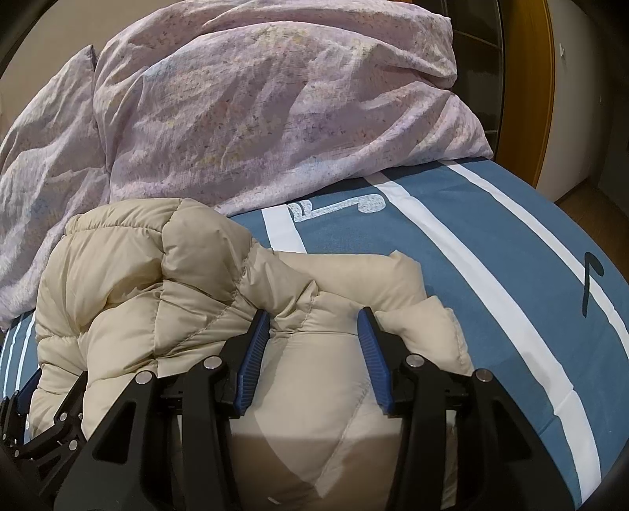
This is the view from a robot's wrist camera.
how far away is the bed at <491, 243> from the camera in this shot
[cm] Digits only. 18.4
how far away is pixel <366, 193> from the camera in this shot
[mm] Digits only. 267
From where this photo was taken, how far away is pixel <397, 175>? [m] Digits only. 0.290
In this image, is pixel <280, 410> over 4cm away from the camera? yes
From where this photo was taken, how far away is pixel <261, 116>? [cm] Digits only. 21.9
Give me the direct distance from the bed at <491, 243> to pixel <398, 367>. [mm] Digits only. 186
